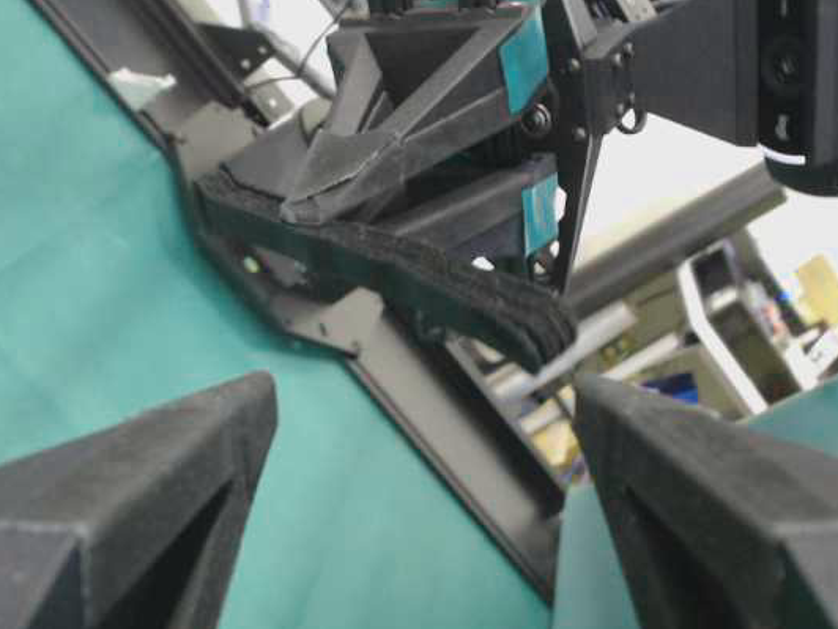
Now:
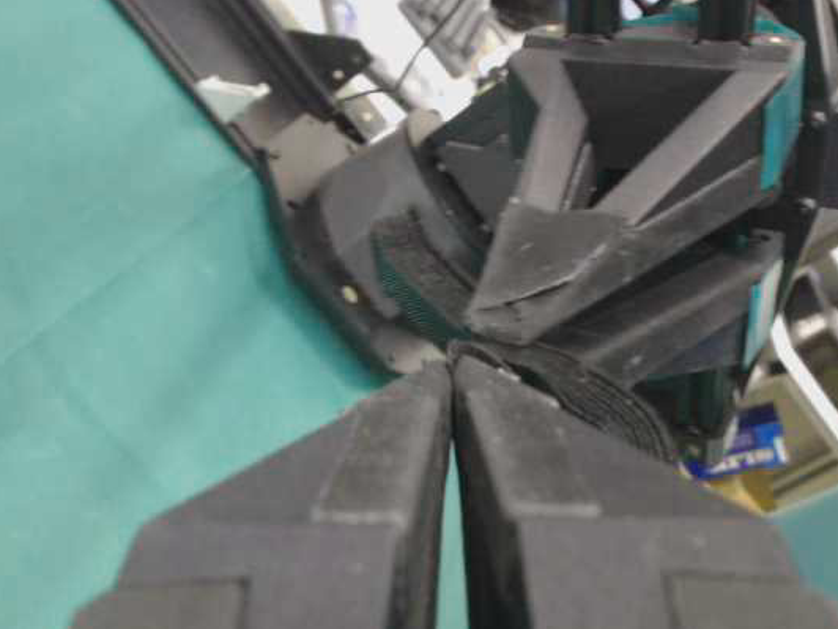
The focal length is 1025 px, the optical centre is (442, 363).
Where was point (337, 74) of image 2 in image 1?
[245, 63]
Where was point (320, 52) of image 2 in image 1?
[228, 43]
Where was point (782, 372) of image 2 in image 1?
[696, 342]
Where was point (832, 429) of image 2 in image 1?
[741, 394]
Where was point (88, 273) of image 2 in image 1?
[10, 245]
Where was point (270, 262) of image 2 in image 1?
[177, 236]
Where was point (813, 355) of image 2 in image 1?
[725, 325]
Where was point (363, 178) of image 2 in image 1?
[262, 161]
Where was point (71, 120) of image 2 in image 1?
out of view
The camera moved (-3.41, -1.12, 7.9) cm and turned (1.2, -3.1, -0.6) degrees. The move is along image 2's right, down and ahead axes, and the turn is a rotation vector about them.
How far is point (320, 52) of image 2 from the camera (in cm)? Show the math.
Same point in image 1: (228, 43)
Lens distortion: small
Without the rotation = (228, 43) rotated by (-1.2, 3.1, 0.6) degrees = (290, 67)
Shift in x = 290 - 320 = -30 px
Pixels from centre = 290 - 442 = -152 px
Depth = (focal length × move right - pixels from centre × move ahead) / shift = (1025 × (-3.41) - (-152) × 7.9) / (-30) = (-3495.25 - (-1200.8)) / (-30) = -2294.45 / (-30) = 76.5 cm
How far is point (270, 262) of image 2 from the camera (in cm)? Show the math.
Same point in image 1: (177, 236)
Lens distortion: small
Without the rotation = (177, 236) rotated by (-1.2, 3.1, 0.6) degrees = (237, 257)
Shift in x = 237 - 270 = -33 px
Pixels from centre = 237 - 442 = -205 px
Depth = (focal length × move right - pixels from centre × move ahead) / shift = (1025 × (-3.41) - (-205) × 7.9) / (-33) = (-3495.25 - (-1619.5)) / (-33) = -1875.75 / (-33) = 56.8 cm
